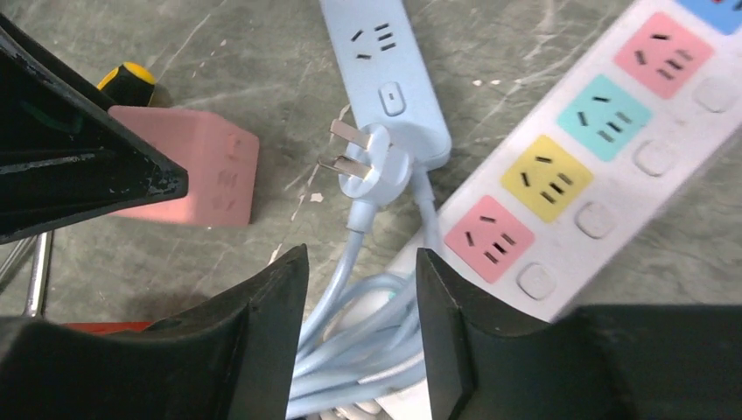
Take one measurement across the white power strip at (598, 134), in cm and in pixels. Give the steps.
Real span ≈ 7.7 cm
Edges: (551, 90), (667, 200)
Apparent span = √((667 − 551)² + (200 − 90)²) = 160 px
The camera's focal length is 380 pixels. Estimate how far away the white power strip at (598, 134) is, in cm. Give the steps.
Depth = focal length × real span ÷ apparent span = 380 × 7.7 ÷ 160 = 18.3 cm
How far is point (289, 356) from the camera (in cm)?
11.7
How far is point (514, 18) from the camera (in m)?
0.230
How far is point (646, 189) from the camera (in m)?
0.184
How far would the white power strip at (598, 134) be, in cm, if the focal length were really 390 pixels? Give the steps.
Depth = focal length × real span ÷ apparent span = 390 × 7.7 ÷ 160 = 18.8 cm
